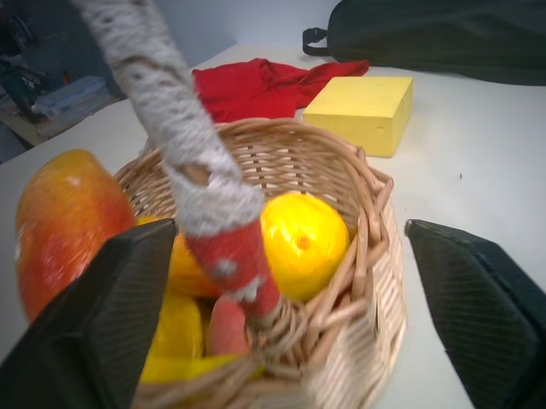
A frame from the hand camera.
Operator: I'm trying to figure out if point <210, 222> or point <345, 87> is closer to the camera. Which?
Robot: Point <210, 222> is closest.
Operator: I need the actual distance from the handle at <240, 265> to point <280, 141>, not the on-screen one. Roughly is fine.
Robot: Around 7 in.
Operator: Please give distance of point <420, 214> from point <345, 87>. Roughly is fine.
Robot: About 8 in.
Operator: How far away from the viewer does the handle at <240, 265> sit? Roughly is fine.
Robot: The depth is 3 in.
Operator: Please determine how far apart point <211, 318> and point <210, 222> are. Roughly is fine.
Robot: 5 in
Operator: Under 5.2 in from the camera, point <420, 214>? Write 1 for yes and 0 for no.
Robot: 0
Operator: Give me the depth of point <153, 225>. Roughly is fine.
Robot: Depth: 3 in.
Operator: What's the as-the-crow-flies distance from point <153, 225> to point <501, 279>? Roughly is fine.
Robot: 3 in
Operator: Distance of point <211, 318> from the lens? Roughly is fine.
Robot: 7 in or so.
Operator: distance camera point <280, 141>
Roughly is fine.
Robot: It's roughly 10 in from the lens.
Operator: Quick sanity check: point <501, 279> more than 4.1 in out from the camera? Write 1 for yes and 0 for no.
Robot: 0
